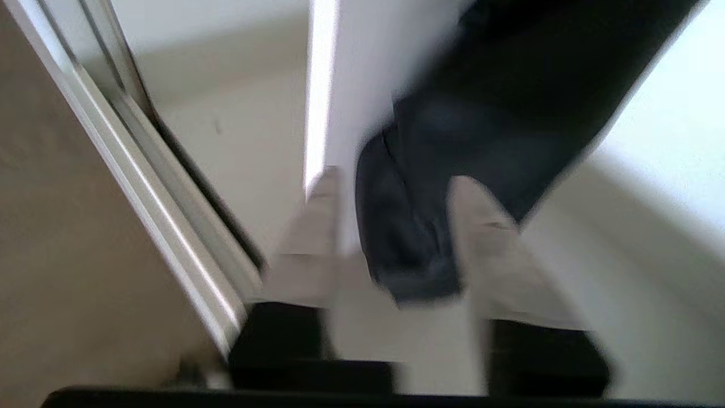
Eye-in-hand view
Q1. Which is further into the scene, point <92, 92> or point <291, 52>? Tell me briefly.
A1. Point <291, 52> is farther.

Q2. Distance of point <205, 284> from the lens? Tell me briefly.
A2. 36.8cm.

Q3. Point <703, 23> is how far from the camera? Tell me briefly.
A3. Somewhere near 37.0cm.

